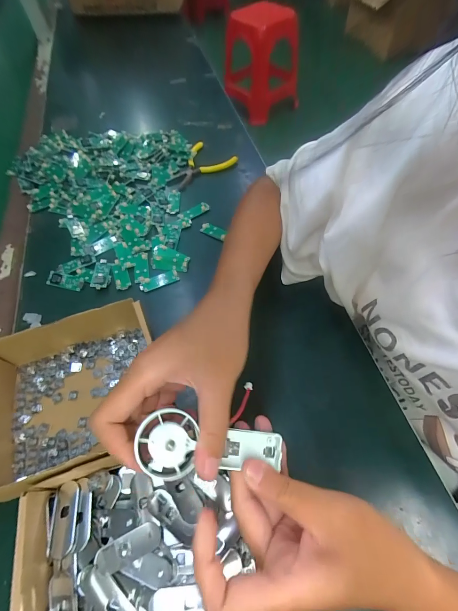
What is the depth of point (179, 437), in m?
0.183
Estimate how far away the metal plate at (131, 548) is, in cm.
23.1
